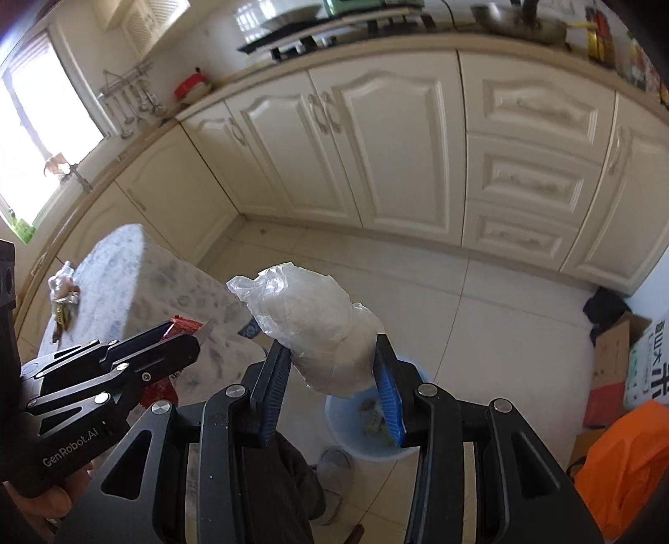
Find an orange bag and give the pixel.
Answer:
[627, 452]

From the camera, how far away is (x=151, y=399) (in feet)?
0.317

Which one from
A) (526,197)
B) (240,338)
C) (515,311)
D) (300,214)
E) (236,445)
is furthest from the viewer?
(300,214)

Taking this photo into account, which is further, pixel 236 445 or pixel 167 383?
pixel 167 383

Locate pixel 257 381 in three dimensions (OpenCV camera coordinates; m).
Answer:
(-0.026, 0.038, 0.085)

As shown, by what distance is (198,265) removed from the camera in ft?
4.120

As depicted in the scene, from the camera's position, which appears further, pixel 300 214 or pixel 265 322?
pixel 300 214

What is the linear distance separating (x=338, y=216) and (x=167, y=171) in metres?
0.829

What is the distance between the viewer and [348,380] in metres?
0.118

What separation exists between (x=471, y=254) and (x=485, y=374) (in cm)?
44.5

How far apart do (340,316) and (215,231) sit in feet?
4.492

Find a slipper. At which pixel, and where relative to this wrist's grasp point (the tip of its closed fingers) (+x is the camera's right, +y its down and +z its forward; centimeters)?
[335,469], offset (1.7, 50.8, 44.8)

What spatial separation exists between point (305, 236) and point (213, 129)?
2.184 feet

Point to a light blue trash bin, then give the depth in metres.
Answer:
(356, 423), 0.631 metres

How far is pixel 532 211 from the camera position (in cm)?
56.3

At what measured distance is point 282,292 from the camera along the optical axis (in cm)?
10.1

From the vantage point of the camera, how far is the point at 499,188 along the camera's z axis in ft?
1.903

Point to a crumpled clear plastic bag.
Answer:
[310,318]

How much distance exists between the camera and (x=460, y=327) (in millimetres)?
765

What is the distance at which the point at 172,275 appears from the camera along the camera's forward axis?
1.059 ft

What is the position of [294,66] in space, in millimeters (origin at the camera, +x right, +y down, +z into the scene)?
(-95, -574, 537)

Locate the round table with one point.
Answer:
[138, 276]
